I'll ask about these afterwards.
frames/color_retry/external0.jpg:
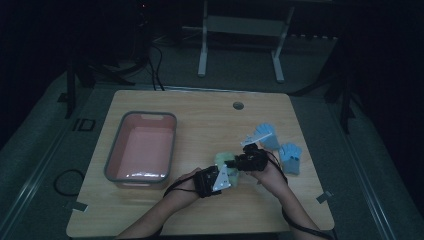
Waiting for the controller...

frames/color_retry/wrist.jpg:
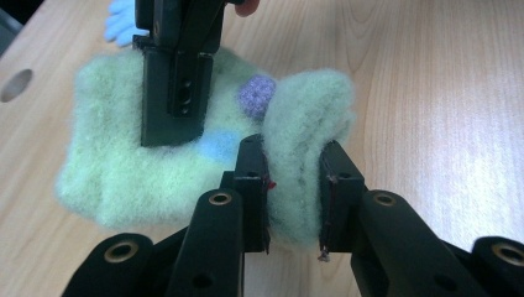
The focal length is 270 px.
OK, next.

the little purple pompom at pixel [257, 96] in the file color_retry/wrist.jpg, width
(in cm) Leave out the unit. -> 1.1
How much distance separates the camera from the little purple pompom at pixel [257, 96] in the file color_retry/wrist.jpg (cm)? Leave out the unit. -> 9.1
